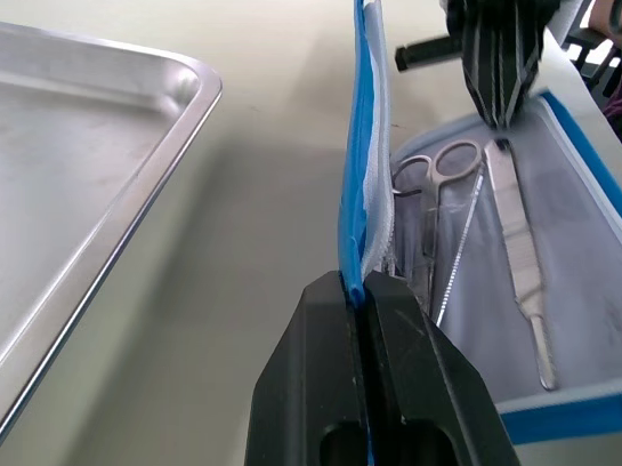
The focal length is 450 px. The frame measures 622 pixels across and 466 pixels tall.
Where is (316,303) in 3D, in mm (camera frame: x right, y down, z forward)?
(1, 12, 77)

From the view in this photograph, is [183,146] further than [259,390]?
Yes

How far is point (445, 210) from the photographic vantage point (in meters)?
0.186

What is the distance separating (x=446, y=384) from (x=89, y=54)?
0.890 ft

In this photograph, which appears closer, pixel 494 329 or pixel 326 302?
pixel 326 302

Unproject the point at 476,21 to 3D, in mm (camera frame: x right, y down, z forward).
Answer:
(83, -106, 225)

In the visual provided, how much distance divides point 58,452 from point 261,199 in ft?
0.429

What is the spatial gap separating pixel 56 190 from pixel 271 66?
0.187 m

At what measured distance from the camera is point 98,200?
0.200 meters

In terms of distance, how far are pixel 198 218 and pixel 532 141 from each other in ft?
0.490

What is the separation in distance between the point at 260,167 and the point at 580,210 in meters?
0.150

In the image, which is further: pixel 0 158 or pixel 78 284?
pixel 0 158

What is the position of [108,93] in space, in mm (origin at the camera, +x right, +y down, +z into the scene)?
(-120, -83, 265)

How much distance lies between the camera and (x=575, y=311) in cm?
12.8

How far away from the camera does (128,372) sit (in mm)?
146

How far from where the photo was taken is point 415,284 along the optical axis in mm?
165

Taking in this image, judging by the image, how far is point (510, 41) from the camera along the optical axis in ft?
0.681

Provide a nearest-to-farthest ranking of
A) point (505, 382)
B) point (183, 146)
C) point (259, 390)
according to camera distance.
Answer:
point (259, 390) < point (505, 382) < point (183, 146)

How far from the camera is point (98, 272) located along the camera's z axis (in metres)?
0.138

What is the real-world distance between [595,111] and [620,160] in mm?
69

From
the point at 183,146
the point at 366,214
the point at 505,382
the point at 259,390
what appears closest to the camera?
the point at 259,390

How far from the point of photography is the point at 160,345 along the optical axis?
15.3cm

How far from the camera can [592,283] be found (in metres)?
0.130
